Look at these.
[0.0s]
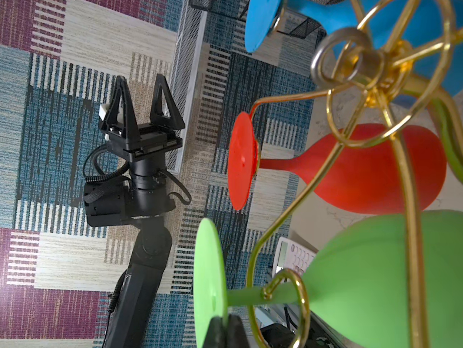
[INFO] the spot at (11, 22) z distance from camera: 57.2 centimetres
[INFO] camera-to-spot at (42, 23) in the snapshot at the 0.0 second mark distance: 58.9 centimetres
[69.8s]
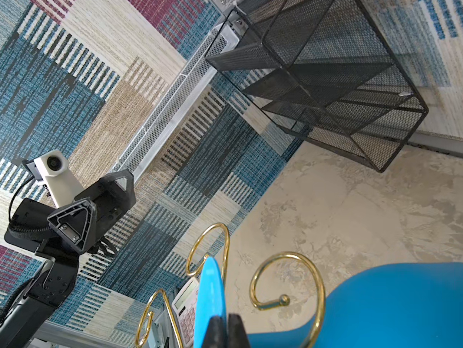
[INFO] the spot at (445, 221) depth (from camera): 39.8 centimetres
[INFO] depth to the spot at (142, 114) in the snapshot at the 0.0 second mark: 66.8 centimetres
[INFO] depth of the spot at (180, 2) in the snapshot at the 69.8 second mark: 64.4 centimetres
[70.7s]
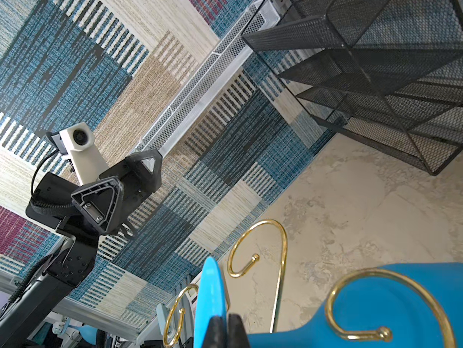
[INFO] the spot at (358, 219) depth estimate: 53.1 centimetres
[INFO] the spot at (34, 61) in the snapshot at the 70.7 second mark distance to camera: 56.0 centimetres
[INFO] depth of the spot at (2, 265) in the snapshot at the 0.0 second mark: 59.6 centimetres
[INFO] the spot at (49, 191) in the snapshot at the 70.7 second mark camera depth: 38.1 centimetres
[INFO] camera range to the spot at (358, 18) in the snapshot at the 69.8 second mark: 41.8 centimetres
